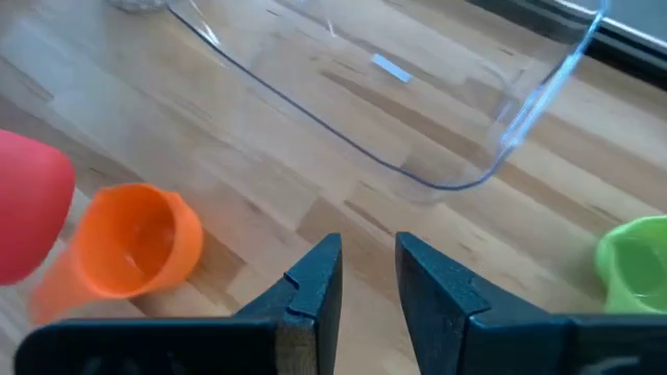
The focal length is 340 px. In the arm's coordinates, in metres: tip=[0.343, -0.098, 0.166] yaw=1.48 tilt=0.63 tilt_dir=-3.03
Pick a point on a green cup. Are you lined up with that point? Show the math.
Green cup: at (631, 256)
Spot straight below the gripper: (385, 265)
Gap right in the picture ~ 0.186 m
Gap up in the picture ~ 0.005 m
Picture right, in the arm's axes = (cos(yaw), sin(yaw)) = (cos(1.48), sin(1.48)) = (0.091, 0.996)
Picture up, in the arm's axes = (-sin(yaw), cos(yaw)) = (-0.996, 0.091)
Move = gap right * picture right + gap up * picture up = 0.186 * (0.091, 0.996) + 0.005 * (-0.996, 0.091) = (0.012, 0.186) m
Target = tip + move = (0.343, -0.098) + (0.012, 0.186) = (0.355, 0.088) m
Length of the move = sqrt(0.012**2 + 0.186**2) = 0.186 m
Lined up (within 0.02 m)? 0.186 >= 0.02, so no
